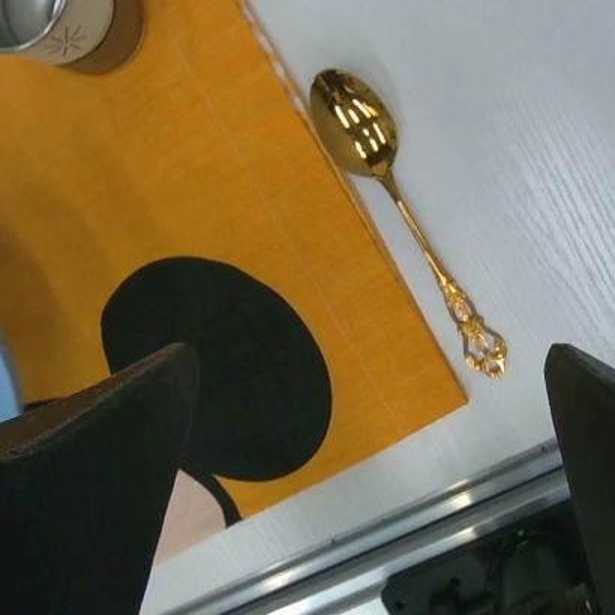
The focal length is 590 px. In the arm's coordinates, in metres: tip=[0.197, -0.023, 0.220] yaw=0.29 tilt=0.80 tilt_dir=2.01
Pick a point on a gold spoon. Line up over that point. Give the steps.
Gold spoon: at (356, 125)
Spot straight below the gripper: (426, 278)
Error right in the picture ~ -0.038 m
Error up in the picture ~ 0.087 m
Picture right, in the arm's axes = (cos(yaw), sin(yaw)) = (cos(0.29), sin(0.29)) = (0.958, 0.286)
Picture up, in the arm's axes = (-sin(yaw), cos(yaw)) = (-0.286, 0.958)
Move = error right * picture right + error up * picture up = -0.038 * (0.958, 0.286) + 0.087 * (-0.286, 0.958) = (-0.061, 0.072) m
Target = tip + move = (0.197, -0.023) + (-0.061, 0.072) = (0.136, 0.049) m
Length of the move = sqrt((-0.061)**2 + 0.072**2) = 0.094 m
Already lined up (within 0.02 m)? 0.094 >= 0.02, so no
